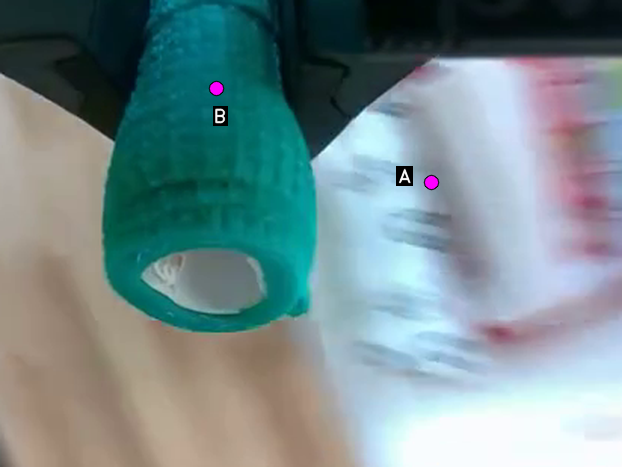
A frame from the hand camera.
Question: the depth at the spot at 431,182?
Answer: 0.299 m.

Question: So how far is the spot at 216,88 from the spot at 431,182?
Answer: 0.247 m.

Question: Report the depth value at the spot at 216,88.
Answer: 0.067 m.

